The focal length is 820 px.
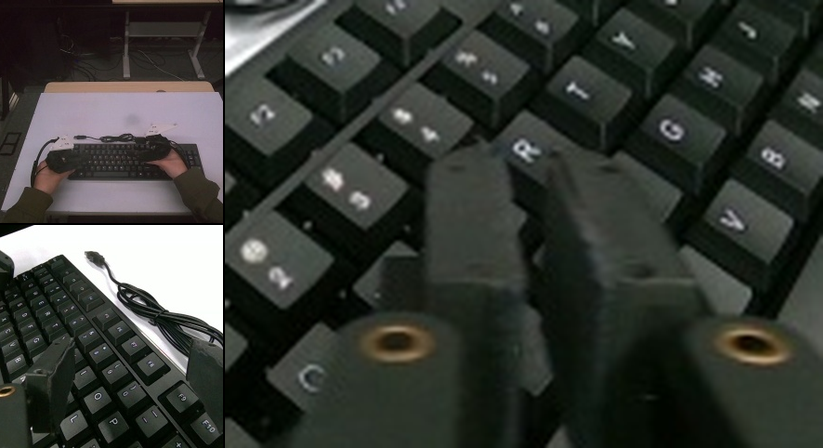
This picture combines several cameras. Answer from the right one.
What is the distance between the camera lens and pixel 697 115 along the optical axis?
16.5cm

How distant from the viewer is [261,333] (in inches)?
4.98

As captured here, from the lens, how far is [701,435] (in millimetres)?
65

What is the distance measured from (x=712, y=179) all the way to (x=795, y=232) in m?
0.02

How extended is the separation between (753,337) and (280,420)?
0.08 metres

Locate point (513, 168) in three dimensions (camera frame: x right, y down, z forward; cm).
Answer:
(-0.2, -1.0, 14.7)

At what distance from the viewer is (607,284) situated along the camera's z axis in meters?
0.07

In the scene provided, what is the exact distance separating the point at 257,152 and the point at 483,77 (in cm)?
4.6

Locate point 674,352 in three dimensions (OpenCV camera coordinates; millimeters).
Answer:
(12, 11, 71)

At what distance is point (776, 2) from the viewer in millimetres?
190

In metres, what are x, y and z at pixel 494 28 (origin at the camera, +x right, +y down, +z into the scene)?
(-0.007, -0.041, 0.168)

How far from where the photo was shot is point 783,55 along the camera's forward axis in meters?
0.18

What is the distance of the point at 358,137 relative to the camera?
14.8 centimetres

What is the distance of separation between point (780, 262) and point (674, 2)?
0.06 m

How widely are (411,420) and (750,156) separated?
0.12 m

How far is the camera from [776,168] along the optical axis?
163mm

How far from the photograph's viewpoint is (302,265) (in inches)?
5.09

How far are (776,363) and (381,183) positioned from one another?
8.7cm
